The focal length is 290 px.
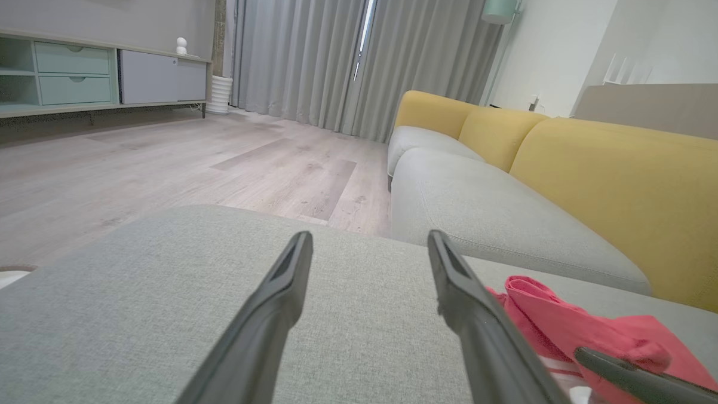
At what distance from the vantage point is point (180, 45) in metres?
2.469

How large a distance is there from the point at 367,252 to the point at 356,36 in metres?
3.535

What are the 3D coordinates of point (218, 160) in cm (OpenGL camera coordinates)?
(-82.0, 24.2, -173.2)

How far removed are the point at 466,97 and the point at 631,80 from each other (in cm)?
200.2

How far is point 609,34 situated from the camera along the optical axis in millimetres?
1504

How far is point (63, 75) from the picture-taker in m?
1.435

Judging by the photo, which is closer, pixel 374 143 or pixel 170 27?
pixel 170 27

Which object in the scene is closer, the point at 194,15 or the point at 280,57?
the point at 194,15

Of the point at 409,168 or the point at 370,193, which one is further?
the point at 370,193

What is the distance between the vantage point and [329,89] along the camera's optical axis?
355.3 cm

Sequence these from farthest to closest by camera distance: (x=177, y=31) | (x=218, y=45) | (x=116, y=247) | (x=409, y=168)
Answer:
(x=218, y=45) > (x=177, y=31) > (x=409, y=168) > (x=116, y=247)

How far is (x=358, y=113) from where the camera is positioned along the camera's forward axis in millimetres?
3603

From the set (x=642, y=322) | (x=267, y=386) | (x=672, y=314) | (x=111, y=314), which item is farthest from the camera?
(x=672, y=314)

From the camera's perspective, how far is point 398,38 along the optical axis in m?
3.311

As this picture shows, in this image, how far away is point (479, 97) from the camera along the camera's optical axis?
3423 millimetres

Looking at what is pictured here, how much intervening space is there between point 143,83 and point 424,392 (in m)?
2.415

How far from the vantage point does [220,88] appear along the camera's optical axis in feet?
9.534

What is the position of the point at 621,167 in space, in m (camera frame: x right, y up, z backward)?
(0.808, 0.109, -0.855)

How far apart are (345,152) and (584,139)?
1883 millimetres

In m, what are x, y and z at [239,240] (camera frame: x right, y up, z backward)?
(-0.143, -0.046, -0.351)

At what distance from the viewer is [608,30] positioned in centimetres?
150.0

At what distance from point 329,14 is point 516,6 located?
75.10 inches

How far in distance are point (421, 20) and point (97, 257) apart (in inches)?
145.97
